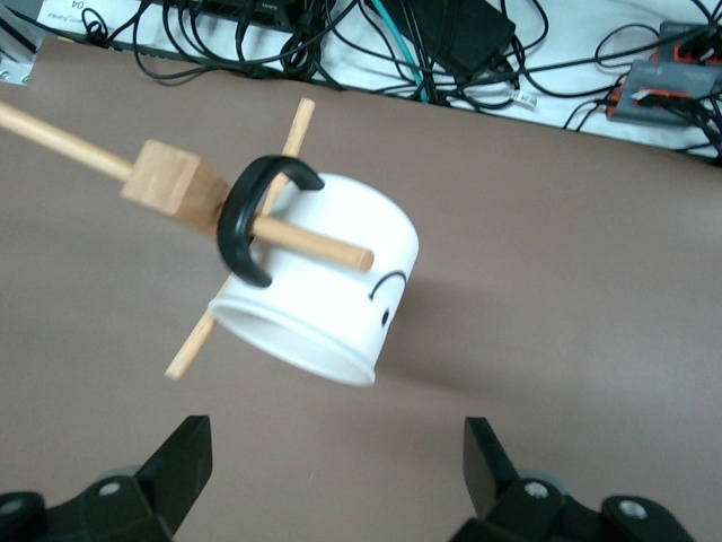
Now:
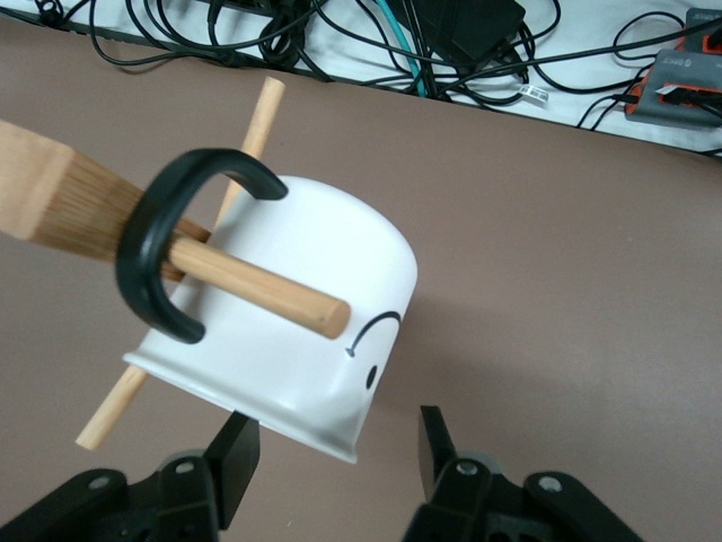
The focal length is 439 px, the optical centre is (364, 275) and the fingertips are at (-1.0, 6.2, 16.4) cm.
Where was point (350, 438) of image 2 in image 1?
[370, 358]
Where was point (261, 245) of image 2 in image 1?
[308, 221]
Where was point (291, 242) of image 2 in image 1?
[328, 219]
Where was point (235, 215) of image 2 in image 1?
[286, 202]
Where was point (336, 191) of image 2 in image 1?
[359, 183]
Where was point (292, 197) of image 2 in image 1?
[328, 188]
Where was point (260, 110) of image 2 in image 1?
[296, 122]
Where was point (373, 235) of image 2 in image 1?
[387, 214]
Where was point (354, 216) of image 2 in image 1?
[373, 200]
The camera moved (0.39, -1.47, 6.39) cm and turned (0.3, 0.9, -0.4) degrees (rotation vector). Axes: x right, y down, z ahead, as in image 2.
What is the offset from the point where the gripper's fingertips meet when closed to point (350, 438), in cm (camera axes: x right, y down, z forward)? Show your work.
Same point in image 1: (370, 358)
Lens distortion: small
With the camera's turn undone = (370, 358) rotated by (-0.3, -0.9, 0.4) degrees = (363, 360)
Shift in y = 360 - 438 = -78 px
Pixels from centre = 360 - 275 = 85 px
Depth = (focal length * move down - pixels from centre * move ahead) / shift = (439 * (-1.47) - 85 * 6.39) / (-78) = (-645.33 - 543.15) / (-78) = -1188.48 / (-78) = 15.2 cm
Right of the camera = (x - centre x) * depth / focal length = (350 - 364) * 15.2 / 439 = -0.5 cm
Down from the camera = (y - centre y) * depth / focal length = (438 - 275) * 15.2 / 439 = 5.6 cm
From the fingertips = (right, down, depth) - fingertips = (-0.5, 5.6, 15.2) - (-1.0, 6.2, 16.4) = (0.5, -0.6, -1.2) cm
Is that point where the fingertips would close? yes
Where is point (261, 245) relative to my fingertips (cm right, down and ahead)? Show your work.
Same point in image 1: (308, 221)
Lens distortion: small
With the camera's turn undone = (308, 221) rotated by (-0.3, -0.9, 0.4) degrees = (301, 223)
Shift in x = 301 - 261 = 40 px
Pixels from centre = 301 - 364 = -63 px
Depth = (focal length * move right - pixels from centre * move ahead) / shift = (439 * 0.39 - (-63) * 6.39) / 40 = (171.21 - (-402.57)) / 40 = 573.78 / 40 = 14.3 cm
Right of the camera = (x - centre x) * depth / focal length = (261 - 364) * 14.3 / 439 = -3.4 cm
Down from the camera = (y - centre y) * depth / focal length = (245 - 275) * 14.3 / 439 = -1.0 cm
From the fingertips = (right, down, depth) - fingertips = (-3.4, -1.0, 14.3) - (-1.0, 6.2, 16.4) = (-2.4, -7.2, -2.1) cm
Is that point where the fingertips would close? no
